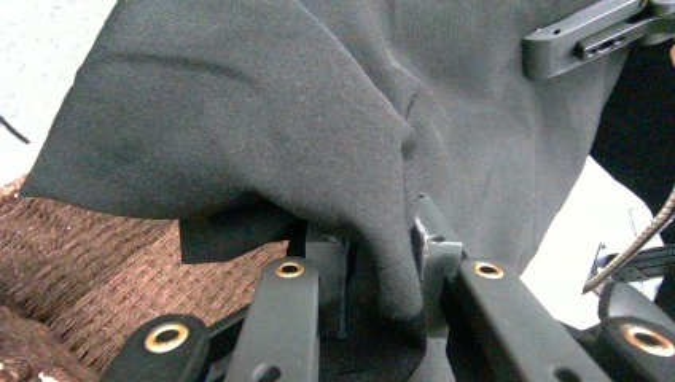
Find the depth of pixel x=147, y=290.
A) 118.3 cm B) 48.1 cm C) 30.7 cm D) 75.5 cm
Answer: C)
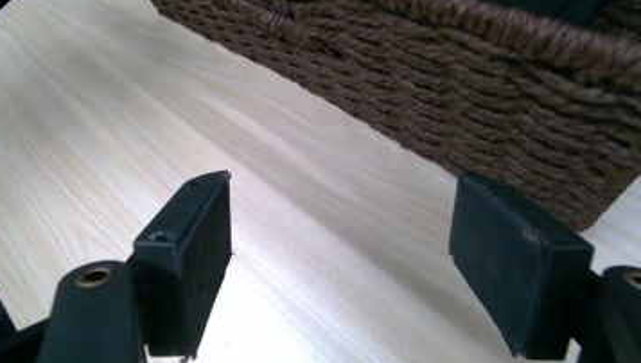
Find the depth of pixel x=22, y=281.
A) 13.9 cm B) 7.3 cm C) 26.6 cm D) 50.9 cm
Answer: C)
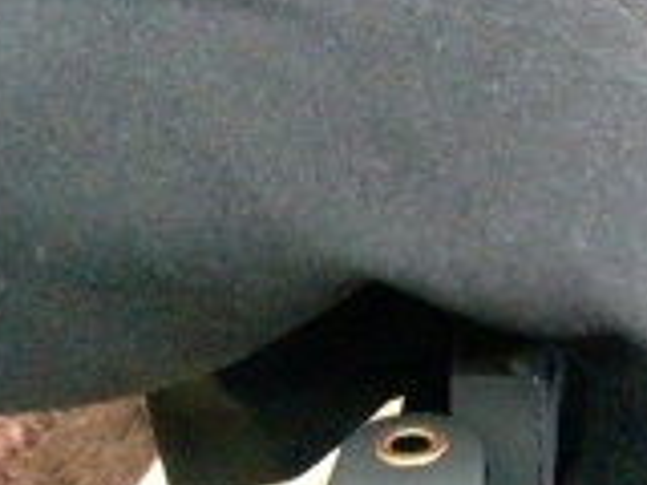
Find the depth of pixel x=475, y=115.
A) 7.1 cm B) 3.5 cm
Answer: A)
